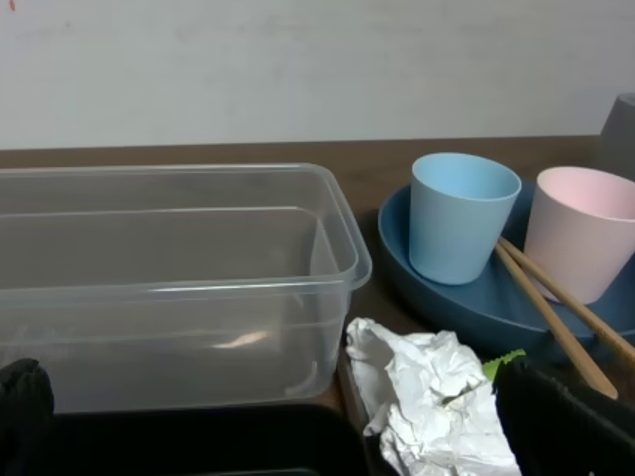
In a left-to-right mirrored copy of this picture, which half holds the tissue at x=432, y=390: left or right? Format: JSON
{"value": "left"}
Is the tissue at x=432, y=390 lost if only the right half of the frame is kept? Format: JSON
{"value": "no"}
